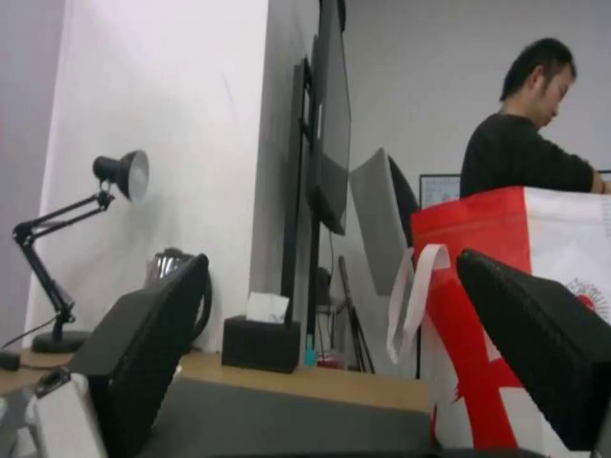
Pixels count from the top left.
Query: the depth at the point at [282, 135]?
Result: about 1.226 meters
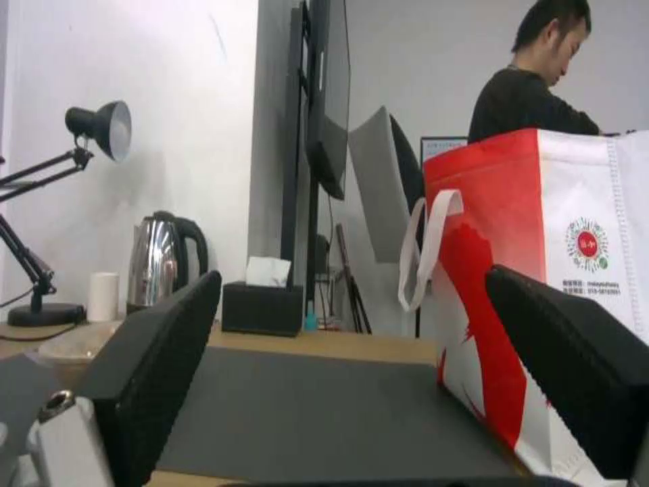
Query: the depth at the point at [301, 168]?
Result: about 1.360 meters
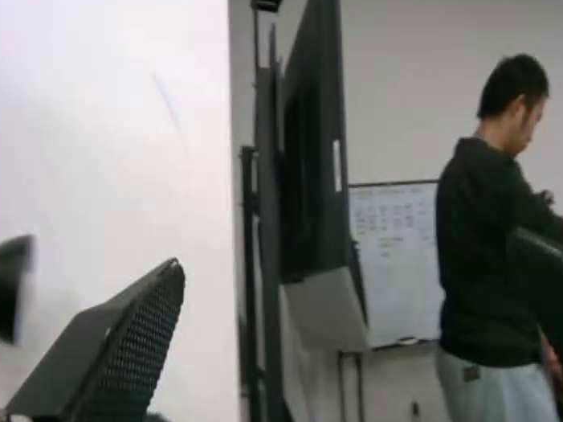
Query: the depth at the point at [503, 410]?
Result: about 1.126 meters
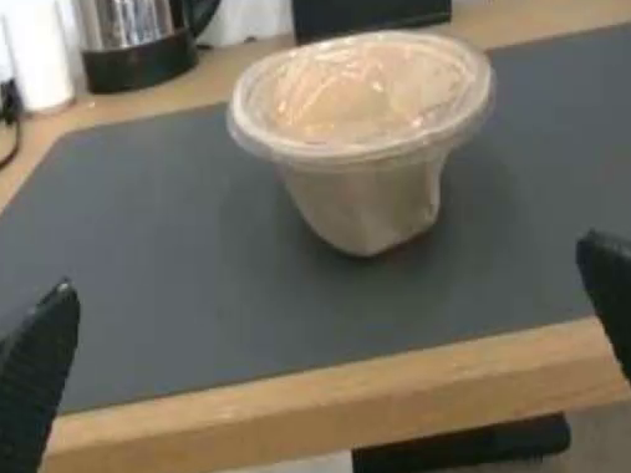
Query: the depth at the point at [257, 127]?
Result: about 0.327 meters
